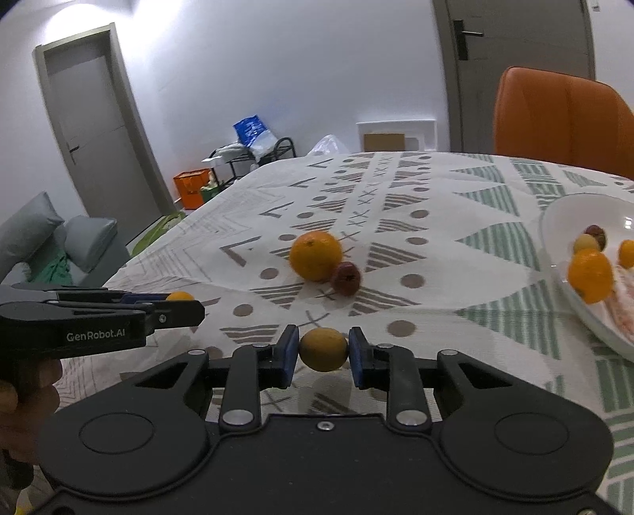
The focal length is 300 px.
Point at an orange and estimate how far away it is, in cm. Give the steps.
Location: (316, 256)
Opposite edges: (301, 276), (329, 234)
Size in pixels = sqrt((329 - 301)^2 + (276 - 234)^2) = 50 px
Physical size ≈ 4.0 cm
Depth = focal length * physical size / size in pixels = 300 * 4.0 / 50 = 24.0 cm
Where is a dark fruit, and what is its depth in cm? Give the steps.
Location: (346, 276)
Opposite edges: (340, 294), (353, 263)
Size in pixels = sqrt((353 - 340)^2 + (294 - 263)^2) = 34 px
Physical size ≈ 2.4 cm
Depth = focal length * physical size / size in pixels = 300 * 2.4 / 34 = 21.2 cm
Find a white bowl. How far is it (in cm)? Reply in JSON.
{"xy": [569, 215], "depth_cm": 19.3}
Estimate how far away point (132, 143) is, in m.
2.08
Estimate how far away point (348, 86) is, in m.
1.47
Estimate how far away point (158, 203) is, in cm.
246.7
